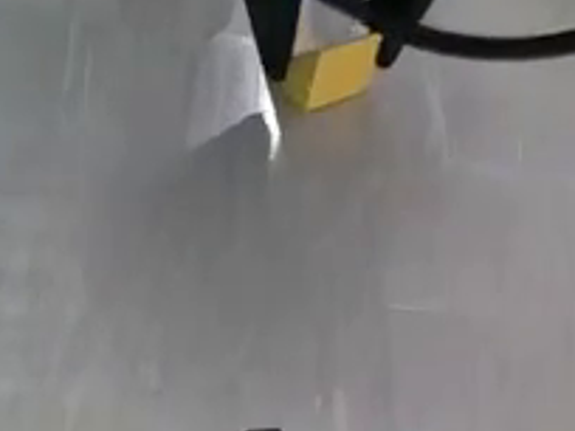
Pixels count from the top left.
Estimate the distance from the camera to the spot at <531, 347>. 308 millimetres.
Distance of the spot at <567, 361> from the lens? 307 millimetres.
What's the distance from my viewpoint to the spot at <40, 170>? 320 millimetres.
Check: the spot at <226, 266> nearer than 100 millimetres to camera? (yes/no) No.
Is the spot at <489, 156> located more distant from the camera compared to the spot at <91, 257>? (yes/no) Yes.
Give me the direct distance from the spot at <531, 347> to the spot at <226, 266>. 107 millimetres.
